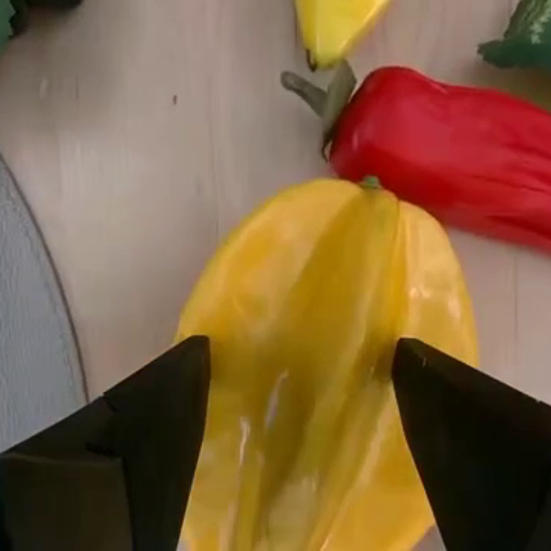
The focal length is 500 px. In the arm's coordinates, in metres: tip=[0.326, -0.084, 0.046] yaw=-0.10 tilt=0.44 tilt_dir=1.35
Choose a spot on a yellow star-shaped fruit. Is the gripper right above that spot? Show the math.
Yellow star-shaped fruit: pixel (329, 345)
Spot straight below the gripper: (303, 367)
Error right in the picture ~ 0.005 m
Error up in the picture ~ 0.006 m
Picture right, in the arm's axes = (cos(yaw), sin(yaw)) = (cos(-0.10), sin(-0.10)) = (0.995, -0.100)
Picture up, in the arm's axes = (-sin(yaw), cos(yaw)) = (0.100, 0.995)
Move = error right * picture right + error up * picture up = 0.005 * (0.995, -0.100) + 0.006 * (0.100, 0.995) = (0.006, 0.005) m
New position = tip + move = (0.326, -0.084) + (0.006, 0.005) = (0.332, -0.079) m
Length of the move = sqrt(0.006**2 + 0.005**2) = 0.008 m
Lined up (within 0.02 m)? 0.008 < 0.02, so yes
